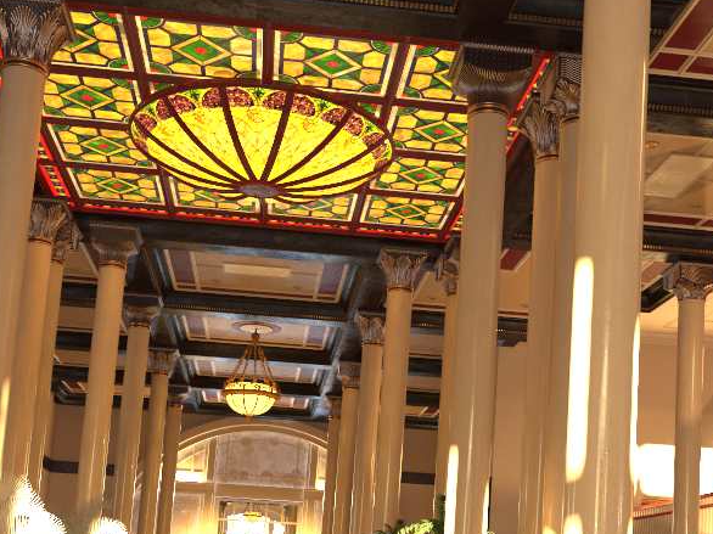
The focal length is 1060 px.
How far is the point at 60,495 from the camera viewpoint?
2921cm

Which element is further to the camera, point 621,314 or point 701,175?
point 701,175

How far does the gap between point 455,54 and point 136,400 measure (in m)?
9.81

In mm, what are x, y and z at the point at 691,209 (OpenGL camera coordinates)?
(4244, 703, -13675)

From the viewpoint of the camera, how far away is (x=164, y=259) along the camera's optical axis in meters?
16.9

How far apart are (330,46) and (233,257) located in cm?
686

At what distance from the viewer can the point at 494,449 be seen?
1941cm

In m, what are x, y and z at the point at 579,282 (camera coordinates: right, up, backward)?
(1.15, -0.09, -5.50)

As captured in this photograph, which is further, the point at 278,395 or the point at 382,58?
the point at 278,395

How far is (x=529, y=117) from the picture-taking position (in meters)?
10.5

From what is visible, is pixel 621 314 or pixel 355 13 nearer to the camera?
pixel 621 314

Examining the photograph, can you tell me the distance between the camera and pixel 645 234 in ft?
47.0

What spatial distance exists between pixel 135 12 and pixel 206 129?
1.74 m

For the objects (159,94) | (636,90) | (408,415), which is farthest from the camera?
(408,415)

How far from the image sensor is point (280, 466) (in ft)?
98.2

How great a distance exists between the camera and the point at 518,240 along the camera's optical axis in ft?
46.6

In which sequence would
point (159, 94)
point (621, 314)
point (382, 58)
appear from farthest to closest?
point (159, 94)
point (382, 58)
point (621, 314)

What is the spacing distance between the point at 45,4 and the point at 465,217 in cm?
388

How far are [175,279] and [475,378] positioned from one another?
10.2 m

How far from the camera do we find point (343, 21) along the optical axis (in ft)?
30.5

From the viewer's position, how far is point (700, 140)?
11.8 meters

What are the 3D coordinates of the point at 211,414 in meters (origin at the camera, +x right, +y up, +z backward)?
(-4.06, -4.16, -29.81)

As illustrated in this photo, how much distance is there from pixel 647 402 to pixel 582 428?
15.2 m
